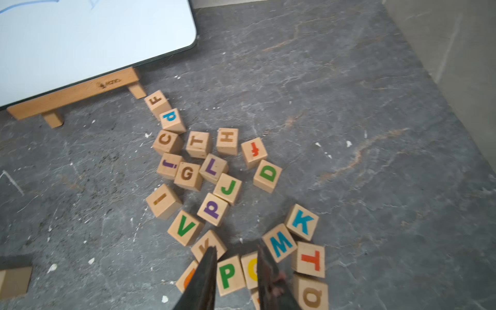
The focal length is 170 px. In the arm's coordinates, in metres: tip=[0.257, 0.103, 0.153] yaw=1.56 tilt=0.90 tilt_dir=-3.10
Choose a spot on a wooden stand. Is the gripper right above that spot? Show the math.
Wooden stand: pixel (44, 106)
Going straight down, the gripper lands at: (246, 247)
Gap right in the image ~ -0.310 m
Gap up in the image ~ 0.180 m
Image right, in the arm's axes = (cos(yaw), sin(yaw)) = (cos(1.56), sin(1.56)) = (0.011, 1.000)
Image up, in the arm's axes = (-sin(yaw), cos(yaw)) = (-1.000, 0.011)
Move = gap right * image right + gap up * image up = -0.310 * (0.011, 1.000) + 0.180 * (-1.000, 0.011) = (-0.183, -0.308) m
Goal = tip + move = (0.257, 0.103) + (-0.183, -0.308) = (0.074, -0.205) m
Length of the move = sqrt((-0.183)**2 + (-0.308)**2) = 0.358 m
Lined up (within 0.02 m)? 0.358 >= 0.02, so no
